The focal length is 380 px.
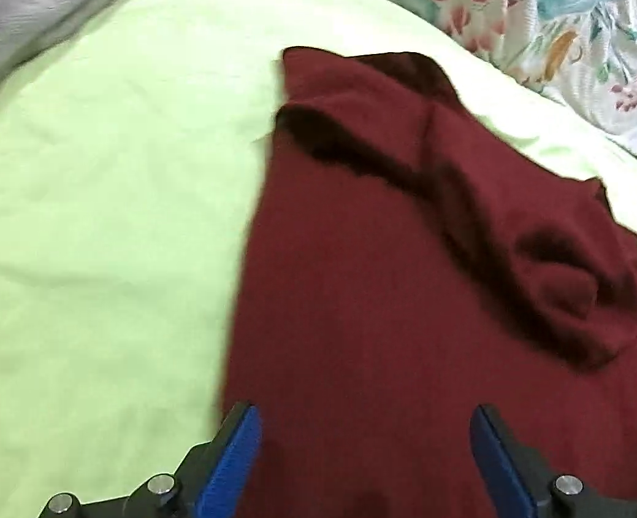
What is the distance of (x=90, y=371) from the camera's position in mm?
124

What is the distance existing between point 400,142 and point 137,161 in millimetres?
176

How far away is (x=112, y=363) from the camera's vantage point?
12.9 centimetres

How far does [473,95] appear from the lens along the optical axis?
0.440 meters

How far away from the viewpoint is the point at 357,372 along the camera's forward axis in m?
0.160

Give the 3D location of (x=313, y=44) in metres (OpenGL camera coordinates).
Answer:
(-0.011, 0.219, -0.343)

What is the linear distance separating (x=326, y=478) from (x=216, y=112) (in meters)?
0.228

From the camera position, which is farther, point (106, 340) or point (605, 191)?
point (605, 191)

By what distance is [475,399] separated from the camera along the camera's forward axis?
0.167m

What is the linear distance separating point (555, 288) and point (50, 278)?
30.0 centimetres

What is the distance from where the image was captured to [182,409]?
0.130 metres

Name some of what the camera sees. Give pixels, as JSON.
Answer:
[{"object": "maroon garment", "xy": [404, 297]}]

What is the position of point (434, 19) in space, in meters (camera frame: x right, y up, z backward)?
(0.170, 0.395, -0.507)

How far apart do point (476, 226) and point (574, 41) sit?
60.4 cm

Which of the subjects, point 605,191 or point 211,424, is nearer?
point 211,424

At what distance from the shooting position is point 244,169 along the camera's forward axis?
218 millimetres

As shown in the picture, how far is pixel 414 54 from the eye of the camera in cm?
34.5

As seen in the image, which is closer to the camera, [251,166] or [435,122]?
[251,166]
